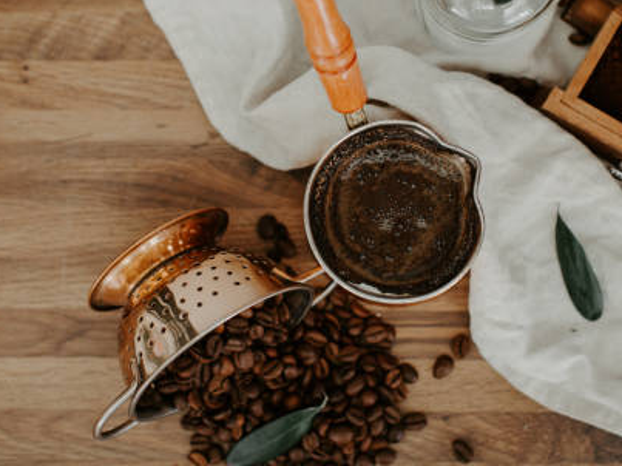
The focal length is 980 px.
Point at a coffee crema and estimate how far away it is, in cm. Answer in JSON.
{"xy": [394, 212], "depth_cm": 50.7}
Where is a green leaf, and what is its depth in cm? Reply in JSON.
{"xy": [578, 272], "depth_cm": 49.4}
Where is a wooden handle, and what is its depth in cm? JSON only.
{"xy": [318, 11], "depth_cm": 39.5}
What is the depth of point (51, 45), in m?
0.535
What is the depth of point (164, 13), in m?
0.522
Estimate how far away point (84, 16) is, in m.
0.535
